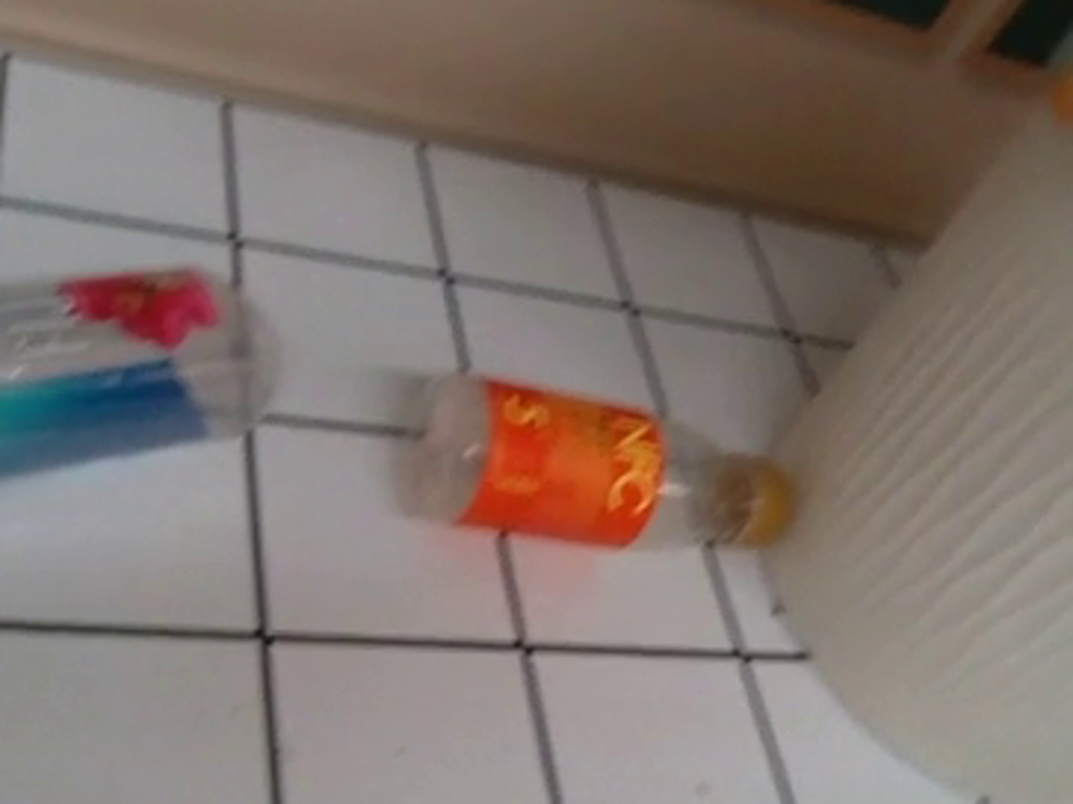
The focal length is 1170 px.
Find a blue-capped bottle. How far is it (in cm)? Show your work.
Pixel: (4, 379)
Opposite edges: (2, 287), (35, 471)
Span in pixels = sqrt((35 - 2)^2 + (471 - 287)^2) = 187 px
Real span: about 6.2 cm
Distance = focal length * real span / span in pixels = 1170 * 6.2 / 187 = 38.8 cm
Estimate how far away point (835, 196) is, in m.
0.732
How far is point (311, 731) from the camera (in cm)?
39.2
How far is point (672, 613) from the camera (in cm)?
48.4
